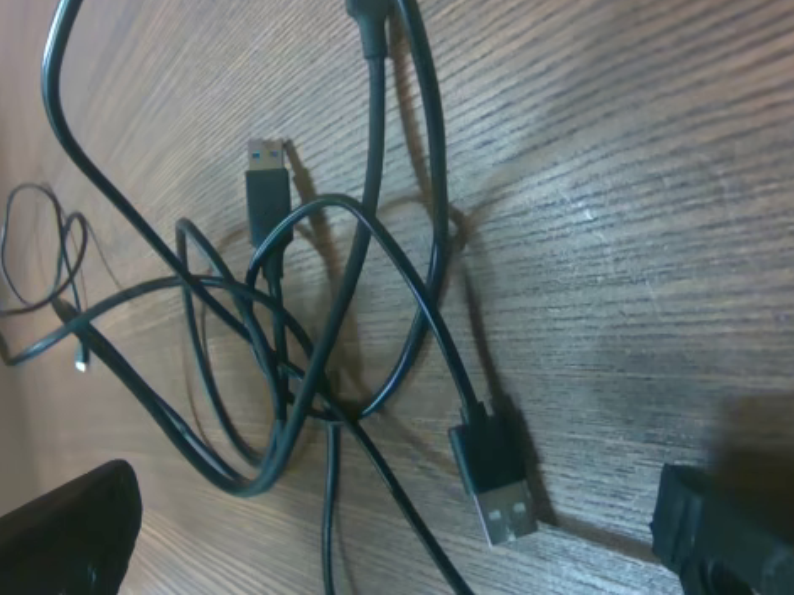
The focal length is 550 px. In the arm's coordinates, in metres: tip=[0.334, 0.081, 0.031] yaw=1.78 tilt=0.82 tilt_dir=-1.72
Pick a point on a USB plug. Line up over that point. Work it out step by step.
USB plug: at (484, 437)
Spot straight below the gripper: (542, 420)
Error right in the image ≈ -0.011 m
Error up in the image ≈ -0.006 m
Image right, in the arm's axes = (cos(yaw), sin(yaw)) = (cos(1.78), sin(1.78)) = (-0.208, 0.978)
Image up, in the arm's axes = (-sin(yaw), cos(yaw)) = (-0.978, -0.208)
Move = error right * image right + error up * image up = -0.011 * (-0.208, 0.978) + (-0.006) * (-0.978, -0.208) = (0.008, -0.010) m
Target = tip + move = (0.334, 0.081) + (0.008, -0.010) = (0.342, 0.071) m
Length of the move = sqrt(0.008^2 + (-0.010)^2) = 0.013 m
Lined up to begin with (within 0.02 m)? 0.013 < 0.02, so yes
